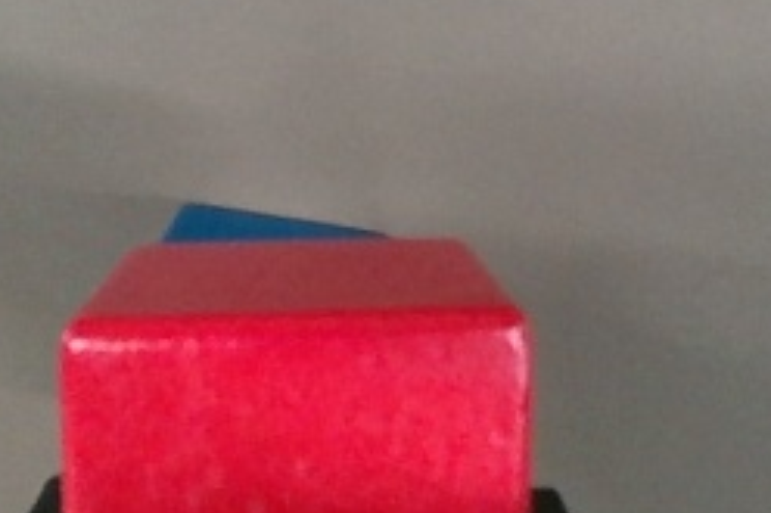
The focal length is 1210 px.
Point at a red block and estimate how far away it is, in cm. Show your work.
Location: (296, 415)
Edge pixels: (63, 507), (526, 497)
Size in pixels = sqrt((526 - 63)**2 + (507 - 497)**2) = 463 px
True size ~ 5.2 cm
Distance = focal length * true size / size in pixels = 1210 * 5.2 / 463 = 13.6 cm
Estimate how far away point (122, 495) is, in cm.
13.4
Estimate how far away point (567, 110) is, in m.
0.272
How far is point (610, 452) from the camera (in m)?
0.288
